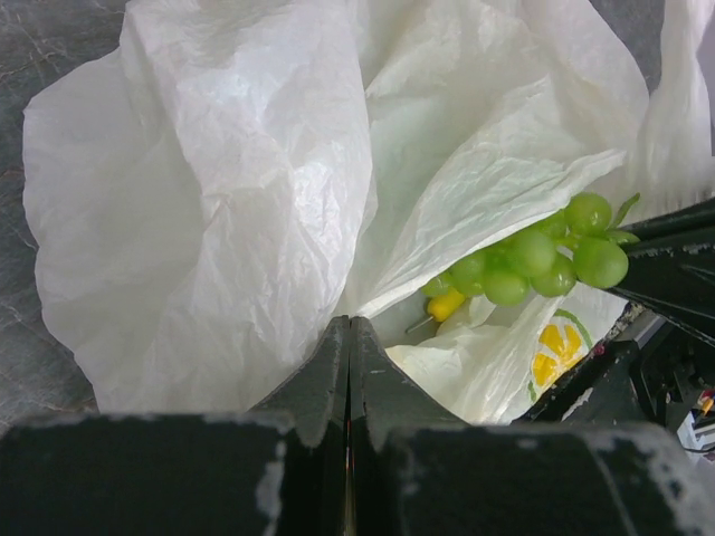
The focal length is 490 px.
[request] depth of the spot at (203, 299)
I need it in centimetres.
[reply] 12 centimetres from the camera.
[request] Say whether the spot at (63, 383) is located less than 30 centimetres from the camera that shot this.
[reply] Yes.
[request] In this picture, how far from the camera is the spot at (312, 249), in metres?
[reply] Looks like 0.12 metres.
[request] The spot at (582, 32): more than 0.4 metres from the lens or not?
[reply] No.
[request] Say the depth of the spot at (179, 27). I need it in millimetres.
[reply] Looks like 121 millimetres.
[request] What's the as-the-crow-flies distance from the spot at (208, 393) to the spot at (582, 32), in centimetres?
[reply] Around 19 centimetres, point to point.
